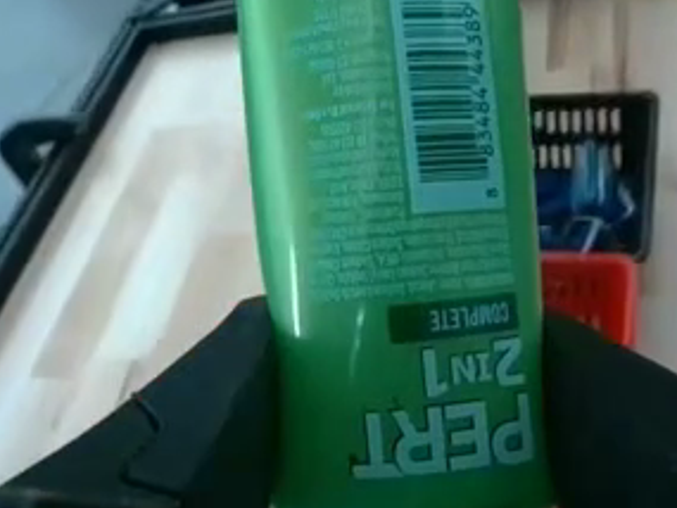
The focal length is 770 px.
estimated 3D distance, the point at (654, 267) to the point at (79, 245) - 383 millimeters.
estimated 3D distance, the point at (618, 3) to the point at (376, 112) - 506 millimeters.
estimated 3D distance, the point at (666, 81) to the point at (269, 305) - 445 millimeters.
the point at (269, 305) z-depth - 99 millimeters.
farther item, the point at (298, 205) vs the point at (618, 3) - The point at (618, 3).
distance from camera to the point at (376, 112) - 90 millimeters.
